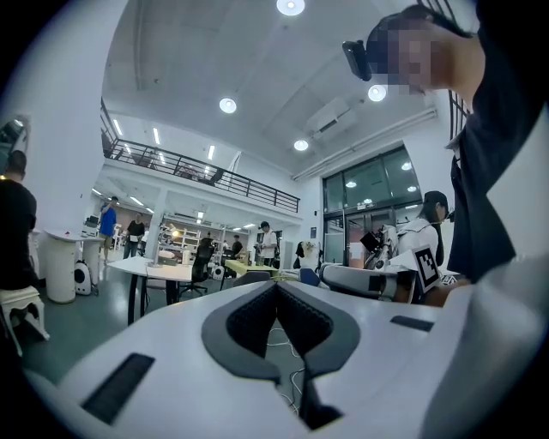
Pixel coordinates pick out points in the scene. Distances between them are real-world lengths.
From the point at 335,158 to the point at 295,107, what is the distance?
7.901 ft

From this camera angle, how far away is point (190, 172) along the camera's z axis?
3.79 m

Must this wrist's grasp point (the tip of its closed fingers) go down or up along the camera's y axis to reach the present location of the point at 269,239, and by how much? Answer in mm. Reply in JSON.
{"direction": "down", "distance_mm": 392}

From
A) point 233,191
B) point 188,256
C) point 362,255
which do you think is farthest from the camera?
point 233,191

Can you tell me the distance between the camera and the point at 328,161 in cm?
474.6

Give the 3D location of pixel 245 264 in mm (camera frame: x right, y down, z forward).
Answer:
(-537, 800, 2260)

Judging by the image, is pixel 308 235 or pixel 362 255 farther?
pixel 308 235

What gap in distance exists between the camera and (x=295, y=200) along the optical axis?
19.877 feet

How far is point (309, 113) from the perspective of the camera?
3.88m

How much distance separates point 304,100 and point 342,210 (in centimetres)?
411.4

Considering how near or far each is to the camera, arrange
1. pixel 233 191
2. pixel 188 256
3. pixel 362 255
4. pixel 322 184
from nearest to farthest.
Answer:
pixel 188 256 < pixel 362 255 < pixel 233 191 < pixel 322 184

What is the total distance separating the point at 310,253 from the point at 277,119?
529.6 centimetres

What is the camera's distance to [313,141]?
4600mm

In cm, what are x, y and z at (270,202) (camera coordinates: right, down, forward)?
(-19.5, -72.7, 526.9)

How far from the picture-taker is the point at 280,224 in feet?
19.95

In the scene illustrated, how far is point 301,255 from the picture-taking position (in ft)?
16.57

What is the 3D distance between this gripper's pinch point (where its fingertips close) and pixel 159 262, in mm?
1602

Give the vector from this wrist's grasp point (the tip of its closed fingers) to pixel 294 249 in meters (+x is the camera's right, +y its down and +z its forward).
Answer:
(0.854, 1.231, 5.601)

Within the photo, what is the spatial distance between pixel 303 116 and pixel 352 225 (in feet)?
14.36

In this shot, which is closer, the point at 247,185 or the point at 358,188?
the point at 358,188

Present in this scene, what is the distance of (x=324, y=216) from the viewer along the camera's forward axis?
5084mm

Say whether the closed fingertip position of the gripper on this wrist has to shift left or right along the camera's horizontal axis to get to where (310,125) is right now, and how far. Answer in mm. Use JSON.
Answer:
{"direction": "right", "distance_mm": 1195}

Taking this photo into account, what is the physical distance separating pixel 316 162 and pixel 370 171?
2.31m

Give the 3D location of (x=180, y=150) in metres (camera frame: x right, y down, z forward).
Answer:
(-4.851, -3.596, 5.317)

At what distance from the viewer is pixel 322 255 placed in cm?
452.8

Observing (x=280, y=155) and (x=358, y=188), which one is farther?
(x=280, y=155)

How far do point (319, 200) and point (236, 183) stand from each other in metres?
3.40
